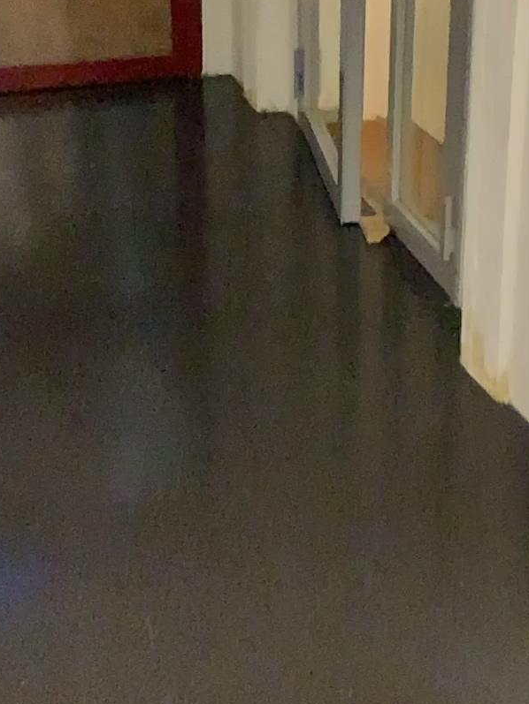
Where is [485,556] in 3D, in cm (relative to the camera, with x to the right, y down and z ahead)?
(41, 37, 272)

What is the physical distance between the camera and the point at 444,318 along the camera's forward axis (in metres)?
3.73

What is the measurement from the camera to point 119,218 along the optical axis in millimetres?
4272

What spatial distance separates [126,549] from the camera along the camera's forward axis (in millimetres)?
2743

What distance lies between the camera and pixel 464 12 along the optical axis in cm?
364

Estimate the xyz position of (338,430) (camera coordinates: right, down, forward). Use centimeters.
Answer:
(16, 17, 316)

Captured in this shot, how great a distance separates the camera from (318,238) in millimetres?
4118

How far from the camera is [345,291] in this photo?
12.5 ft

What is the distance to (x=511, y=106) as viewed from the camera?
298cm

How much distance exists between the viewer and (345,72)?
4.42 m

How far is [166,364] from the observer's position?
11.4ft
